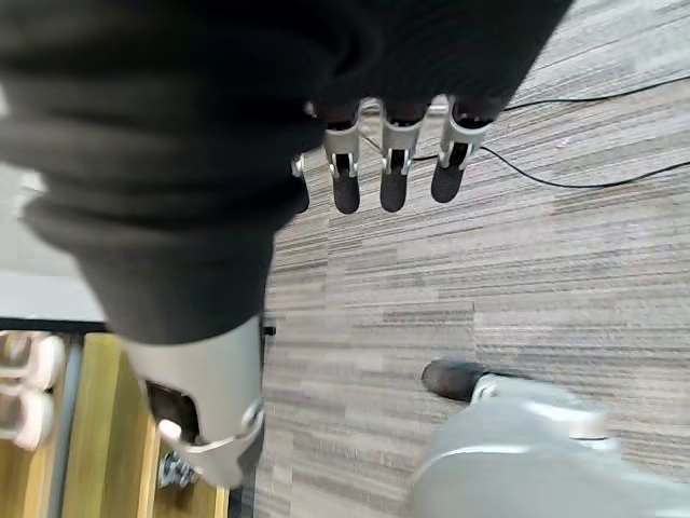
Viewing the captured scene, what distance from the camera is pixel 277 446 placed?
0.838 metres

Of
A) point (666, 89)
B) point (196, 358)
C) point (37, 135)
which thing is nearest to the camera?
point (37, 135)

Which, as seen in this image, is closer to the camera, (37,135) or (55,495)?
(37,135)

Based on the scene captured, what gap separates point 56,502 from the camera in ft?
1.843

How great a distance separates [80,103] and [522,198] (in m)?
0.676

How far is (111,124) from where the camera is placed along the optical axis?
0.130ft

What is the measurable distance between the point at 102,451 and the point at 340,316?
56.9cm

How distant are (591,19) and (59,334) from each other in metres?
1.044

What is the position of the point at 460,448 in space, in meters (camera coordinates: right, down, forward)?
(0.088, 0.115, 0.228)

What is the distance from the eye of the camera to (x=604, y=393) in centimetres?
49.3

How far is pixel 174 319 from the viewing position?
61 millimetres

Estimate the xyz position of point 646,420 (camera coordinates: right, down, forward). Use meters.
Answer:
(0.436, 0.196, 0.461)

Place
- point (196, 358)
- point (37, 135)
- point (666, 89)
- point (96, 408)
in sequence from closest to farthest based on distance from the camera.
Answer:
1. point (37, 135)
2. point (196, 358)
3. point (666, 89)
4. point (96, 408)

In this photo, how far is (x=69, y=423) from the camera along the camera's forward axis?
21.86 inches

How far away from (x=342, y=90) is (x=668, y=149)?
67.3 centimetres

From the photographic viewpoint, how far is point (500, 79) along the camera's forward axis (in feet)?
0.207

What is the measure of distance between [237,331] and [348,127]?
86 millimetres

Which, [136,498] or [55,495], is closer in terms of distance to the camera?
[55,495]

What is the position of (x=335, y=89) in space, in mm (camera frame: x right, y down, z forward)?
(1, -35, 62)

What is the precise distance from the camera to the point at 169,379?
0.228 ft

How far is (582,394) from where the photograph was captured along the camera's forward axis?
507 millimetres

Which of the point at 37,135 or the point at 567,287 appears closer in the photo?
the point at 37,135

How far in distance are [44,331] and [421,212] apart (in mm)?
696
